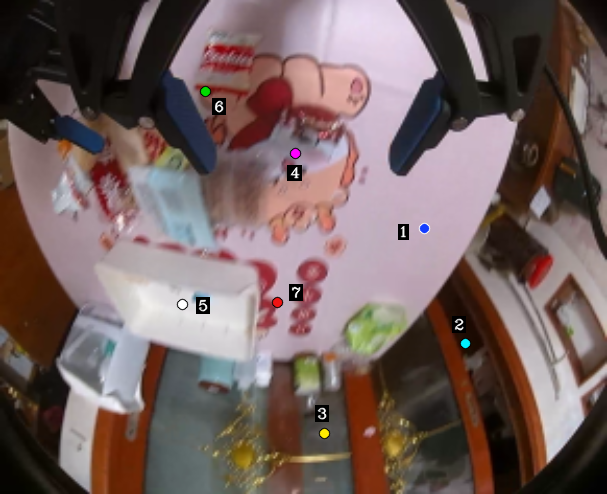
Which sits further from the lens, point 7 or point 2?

point 2

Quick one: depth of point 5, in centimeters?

47.5

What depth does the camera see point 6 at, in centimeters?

23.0

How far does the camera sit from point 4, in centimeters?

28.8

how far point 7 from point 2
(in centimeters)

113.6

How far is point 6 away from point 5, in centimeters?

44.7

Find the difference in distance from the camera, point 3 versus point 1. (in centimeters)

13.0

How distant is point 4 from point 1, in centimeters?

25.1

